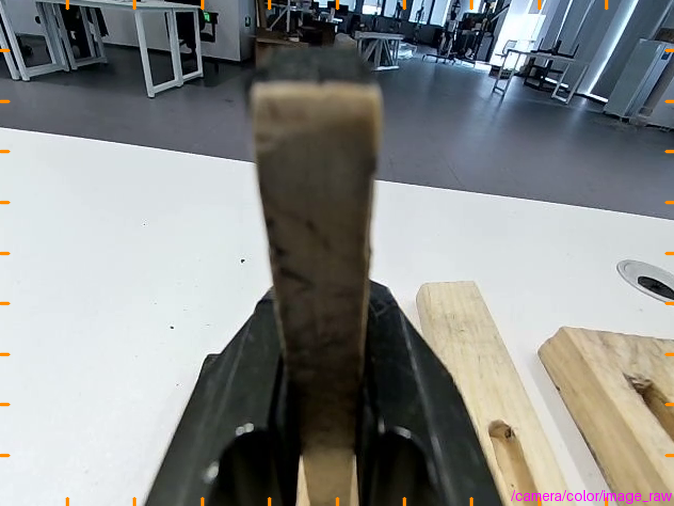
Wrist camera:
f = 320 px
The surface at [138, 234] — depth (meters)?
0.233 m
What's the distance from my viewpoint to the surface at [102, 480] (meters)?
0.114 m
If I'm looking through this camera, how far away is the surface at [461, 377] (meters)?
0.141 m
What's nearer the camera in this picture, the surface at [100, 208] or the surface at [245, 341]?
the surface at [245, 341]
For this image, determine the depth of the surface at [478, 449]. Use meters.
0.049 m
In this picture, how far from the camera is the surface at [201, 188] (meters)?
0.296 m
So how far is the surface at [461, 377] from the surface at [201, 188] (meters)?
0.261 m
